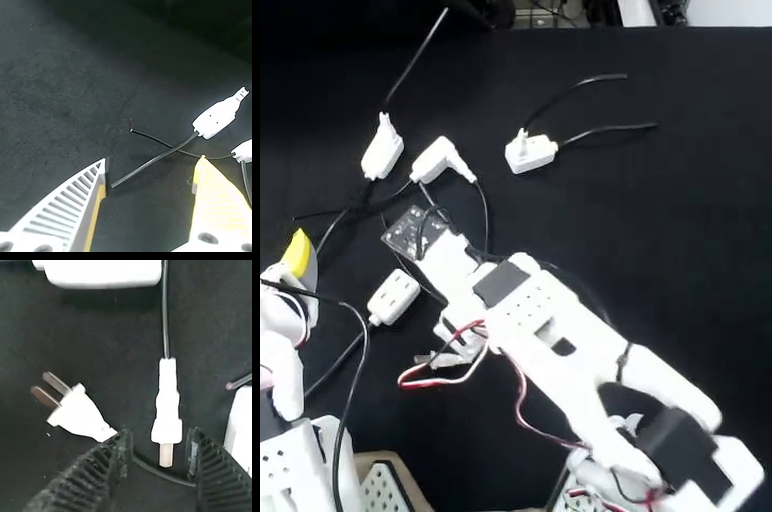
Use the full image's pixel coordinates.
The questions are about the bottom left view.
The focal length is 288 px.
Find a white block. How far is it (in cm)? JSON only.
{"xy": [99, 269], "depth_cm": 12.1}
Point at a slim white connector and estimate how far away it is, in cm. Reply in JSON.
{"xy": [167, 410], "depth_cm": 13.9}
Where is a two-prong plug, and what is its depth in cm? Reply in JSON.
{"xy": [73, 412], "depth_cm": 13.9}
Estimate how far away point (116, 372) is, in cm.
14.9
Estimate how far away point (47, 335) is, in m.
0.14
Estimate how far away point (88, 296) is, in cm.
13.9
